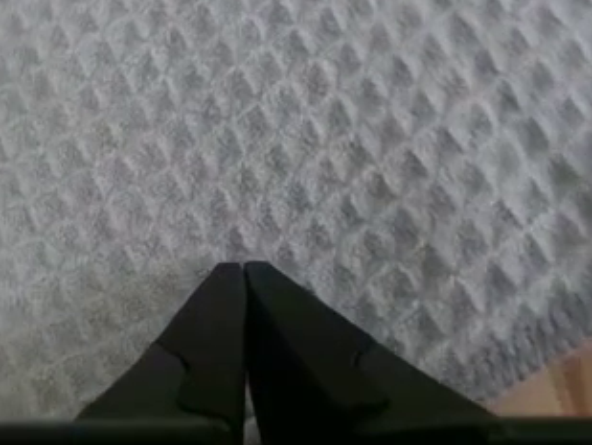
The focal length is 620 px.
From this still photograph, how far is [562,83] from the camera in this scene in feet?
0.373

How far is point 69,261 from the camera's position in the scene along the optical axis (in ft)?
0.359

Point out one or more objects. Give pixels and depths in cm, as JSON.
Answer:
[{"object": "waffle weave", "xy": [238, 64], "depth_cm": 11.4}]

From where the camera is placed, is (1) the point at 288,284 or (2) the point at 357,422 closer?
(2) the point at 357,422

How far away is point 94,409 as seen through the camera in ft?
0.194

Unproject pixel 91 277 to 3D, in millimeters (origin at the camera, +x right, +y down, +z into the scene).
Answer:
(-37, 10, 110)

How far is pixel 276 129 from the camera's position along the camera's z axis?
113 millimetres

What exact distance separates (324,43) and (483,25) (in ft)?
0.091

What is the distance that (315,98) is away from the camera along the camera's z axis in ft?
0.370

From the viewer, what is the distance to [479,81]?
4.44 inches

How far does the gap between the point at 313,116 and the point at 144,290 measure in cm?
4.3

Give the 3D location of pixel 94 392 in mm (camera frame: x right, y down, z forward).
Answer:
(-36, 30, 109)

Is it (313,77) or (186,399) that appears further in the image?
(313,77)

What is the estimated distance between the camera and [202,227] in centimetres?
11.2

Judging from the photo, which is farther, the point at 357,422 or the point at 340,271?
the point at 340,271

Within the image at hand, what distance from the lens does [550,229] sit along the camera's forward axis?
4.37 inches

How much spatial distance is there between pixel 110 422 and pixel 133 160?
82 millimetres
